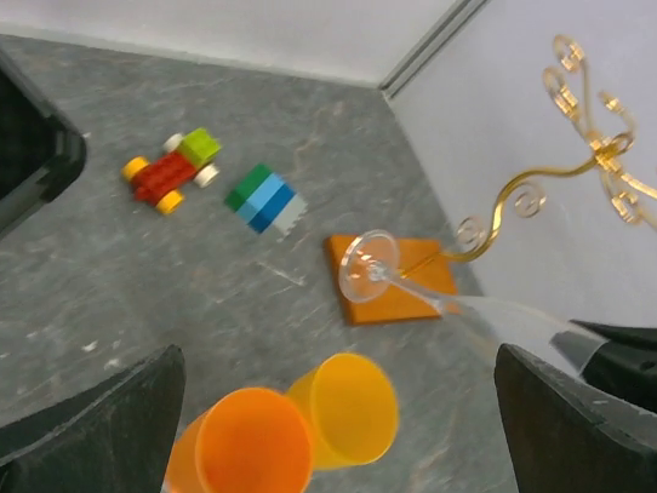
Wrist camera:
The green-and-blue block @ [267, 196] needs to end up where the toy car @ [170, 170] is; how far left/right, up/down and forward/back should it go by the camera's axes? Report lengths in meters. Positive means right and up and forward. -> (-0.094, +0.018, -0.061)
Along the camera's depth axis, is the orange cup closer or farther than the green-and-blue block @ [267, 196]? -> closer
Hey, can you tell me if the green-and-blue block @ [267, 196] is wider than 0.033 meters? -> Yep.
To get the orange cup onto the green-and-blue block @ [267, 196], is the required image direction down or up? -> up
